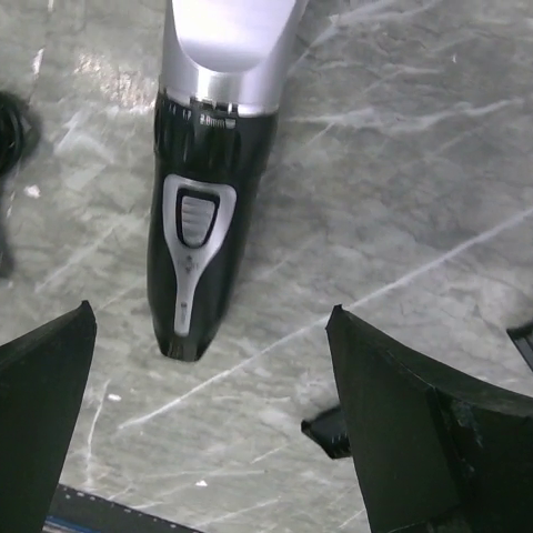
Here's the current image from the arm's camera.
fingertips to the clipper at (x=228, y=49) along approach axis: 4.0 centimeters.
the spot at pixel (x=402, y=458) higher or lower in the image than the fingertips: Lower.
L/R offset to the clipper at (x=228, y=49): 0.6 centimeters to the right.
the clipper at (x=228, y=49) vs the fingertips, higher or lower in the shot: Higher.
